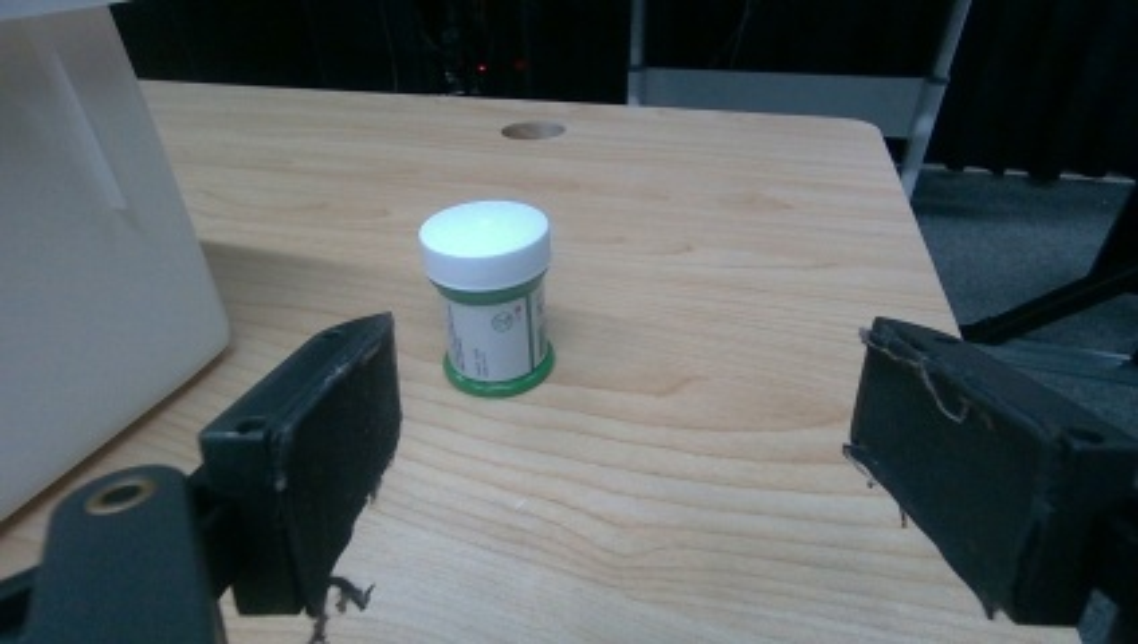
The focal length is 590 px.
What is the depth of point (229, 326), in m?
0.220
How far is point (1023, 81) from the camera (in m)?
1.740
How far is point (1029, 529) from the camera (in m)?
0.063
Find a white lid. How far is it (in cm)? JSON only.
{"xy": [484, 237], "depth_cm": 17.6}
